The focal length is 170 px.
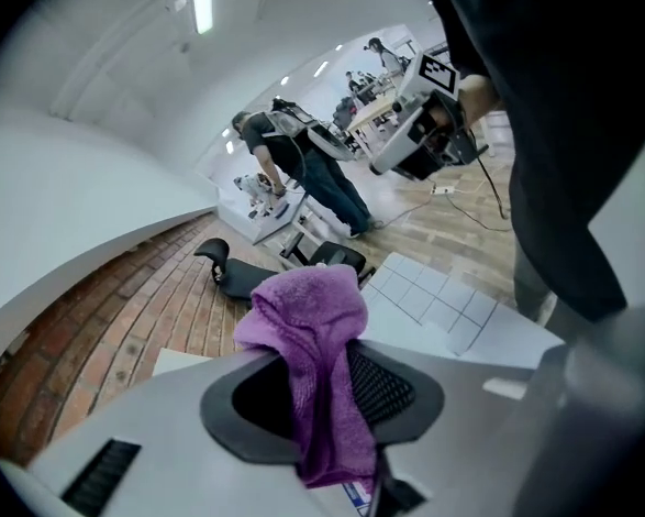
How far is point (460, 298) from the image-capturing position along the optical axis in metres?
0.29

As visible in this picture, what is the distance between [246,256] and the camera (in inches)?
63.96

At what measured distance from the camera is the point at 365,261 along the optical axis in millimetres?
1037

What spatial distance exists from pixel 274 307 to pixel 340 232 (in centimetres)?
213.4

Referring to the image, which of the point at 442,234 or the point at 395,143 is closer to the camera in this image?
the point at 395,143

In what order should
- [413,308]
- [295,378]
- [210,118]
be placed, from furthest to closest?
[210,118]
[413,308]
[295,378]

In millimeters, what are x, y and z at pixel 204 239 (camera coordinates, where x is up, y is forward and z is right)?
(161, 1201, -975)

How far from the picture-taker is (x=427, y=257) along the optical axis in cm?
114.7

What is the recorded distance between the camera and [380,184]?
213.9 centimetres

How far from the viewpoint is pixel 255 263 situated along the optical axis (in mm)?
1626

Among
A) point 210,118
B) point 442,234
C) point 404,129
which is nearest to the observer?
point 404,129

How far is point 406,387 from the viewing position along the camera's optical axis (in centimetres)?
5.3

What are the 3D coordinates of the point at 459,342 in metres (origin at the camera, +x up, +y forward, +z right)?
(-0.162, 0.251, 0.266)

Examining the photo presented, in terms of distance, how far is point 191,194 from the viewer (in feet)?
4.98

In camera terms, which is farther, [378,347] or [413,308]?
[413,308]

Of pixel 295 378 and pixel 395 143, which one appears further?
pixel 395 143

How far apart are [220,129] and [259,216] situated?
66.51 inches

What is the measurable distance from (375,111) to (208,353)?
113.97 inches

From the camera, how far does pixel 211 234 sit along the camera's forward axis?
4.599 feet

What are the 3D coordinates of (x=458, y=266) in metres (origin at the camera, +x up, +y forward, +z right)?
(-0.056, 0.947, 0.915)

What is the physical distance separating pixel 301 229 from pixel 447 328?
128.9 centimetres

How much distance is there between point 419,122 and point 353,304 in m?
0.23

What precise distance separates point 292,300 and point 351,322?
0.04 metres
